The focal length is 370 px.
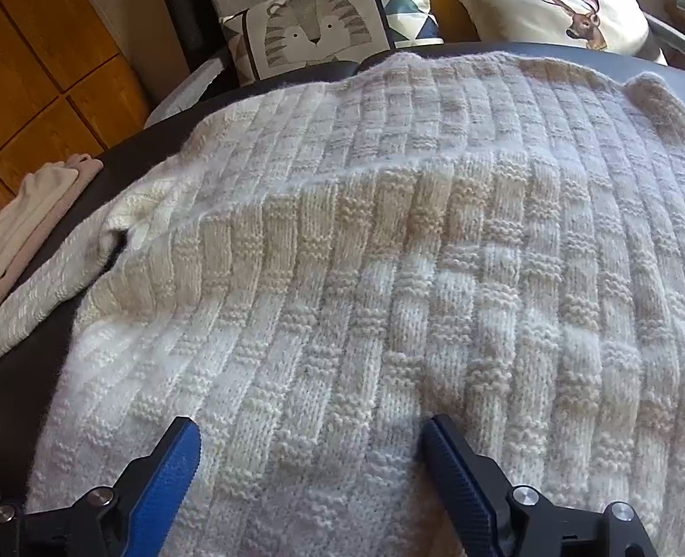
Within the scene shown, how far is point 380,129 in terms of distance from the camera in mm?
234

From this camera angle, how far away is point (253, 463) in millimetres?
112

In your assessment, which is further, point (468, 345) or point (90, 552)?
point (468, 345)

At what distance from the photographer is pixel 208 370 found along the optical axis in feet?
0.47

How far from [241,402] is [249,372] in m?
0.01

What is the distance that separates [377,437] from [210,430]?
0.06 m

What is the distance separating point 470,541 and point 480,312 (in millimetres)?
78

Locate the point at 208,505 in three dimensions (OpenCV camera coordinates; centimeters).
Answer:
(-4.5, 7.8, 10.5)

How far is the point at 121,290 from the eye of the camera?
18.1 cm

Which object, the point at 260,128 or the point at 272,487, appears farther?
the point at 260,128

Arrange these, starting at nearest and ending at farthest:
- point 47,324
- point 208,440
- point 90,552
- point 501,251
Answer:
1. point 90,552
2. point 208,440
3. point 501,251
4. point 47,324

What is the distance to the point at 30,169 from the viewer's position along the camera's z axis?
2.376 ft

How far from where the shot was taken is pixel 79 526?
58 millimetres

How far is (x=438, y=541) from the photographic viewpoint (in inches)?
3.30

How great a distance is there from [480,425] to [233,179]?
0.22 m

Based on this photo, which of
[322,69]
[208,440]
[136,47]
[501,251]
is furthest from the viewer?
[136,47]

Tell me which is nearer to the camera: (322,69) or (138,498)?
(138,498)

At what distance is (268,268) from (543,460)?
0.13 m

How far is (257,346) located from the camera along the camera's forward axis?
0.475 feet

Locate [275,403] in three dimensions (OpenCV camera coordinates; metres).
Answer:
(-0.024, 0.044, 0.125)

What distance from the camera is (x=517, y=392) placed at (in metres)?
0.11

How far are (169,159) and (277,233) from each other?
22.5 centimetres

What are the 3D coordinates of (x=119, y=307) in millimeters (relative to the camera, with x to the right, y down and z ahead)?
(-126, 14, 182)
